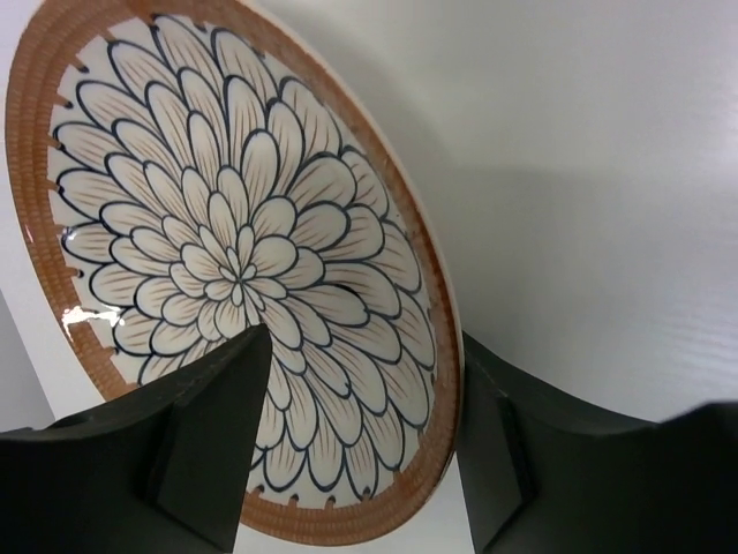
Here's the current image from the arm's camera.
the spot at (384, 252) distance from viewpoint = 13.2 cm
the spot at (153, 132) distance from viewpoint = 17.0 cm
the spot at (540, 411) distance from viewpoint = 7.4 cm
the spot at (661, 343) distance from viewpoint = 11.4 cm
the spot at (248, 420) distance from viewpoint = 11.7 cm
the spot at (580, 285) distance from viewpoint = 11.9 cm
